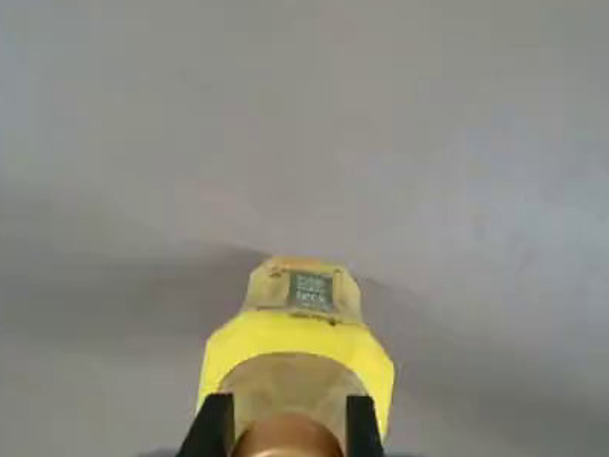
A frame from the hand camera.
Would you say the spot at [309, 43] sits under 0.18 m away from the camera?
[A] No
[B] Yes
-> A
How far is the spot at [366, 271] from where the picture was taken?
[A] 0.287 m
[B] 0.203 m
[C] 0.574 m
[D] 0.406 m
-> D
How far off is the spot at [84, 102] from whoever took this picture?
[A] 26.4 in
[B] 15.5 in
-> B
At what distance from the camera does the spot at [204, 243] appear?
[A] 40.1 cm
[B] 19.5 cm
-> A
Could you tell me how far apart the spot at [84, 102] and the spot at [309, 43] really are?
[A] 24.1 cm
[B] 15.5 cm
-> B
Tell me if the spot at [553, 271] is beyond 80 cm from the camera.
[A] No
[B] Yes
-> A
